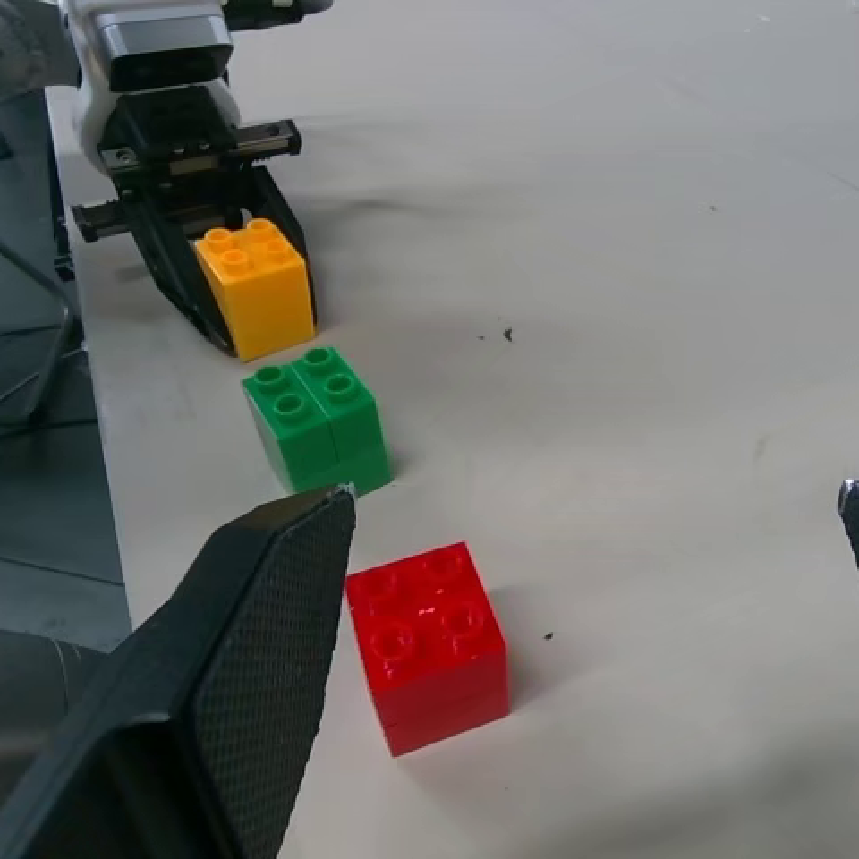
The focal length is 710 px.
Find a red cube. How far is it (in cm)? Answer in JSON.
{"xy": [426, 630], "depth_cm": 15.6}
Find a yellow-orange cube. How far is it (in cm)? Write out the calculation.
Position in the image: (256, 272)
Edges: (239, 230), (286, 346)
Span in pixels = √((286 − 239)² + (346 − 230)²) = 125 px
Real span ≈ 4.6 cm
Depth = focal length × real span / span in pixels = 710 × 4.6 / 125 = 26.1 cm
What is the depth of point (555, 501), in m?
0.23
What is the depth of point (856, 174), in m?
0.39
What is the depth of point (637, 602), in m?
0.20
